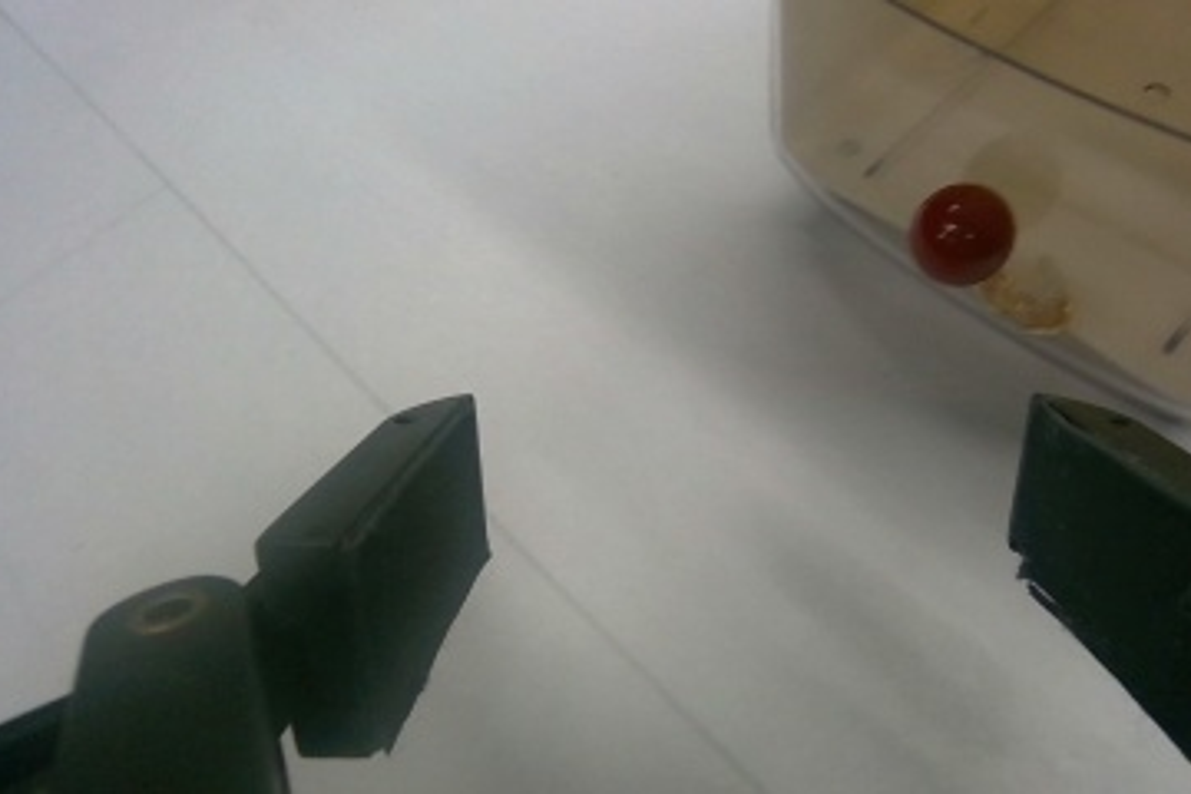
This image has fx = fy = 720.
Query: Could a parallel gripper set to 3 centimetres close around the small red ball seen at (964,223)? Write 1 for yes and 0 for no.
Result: 1
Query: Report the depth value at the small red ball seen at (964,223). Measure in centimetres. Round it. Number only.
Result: 12
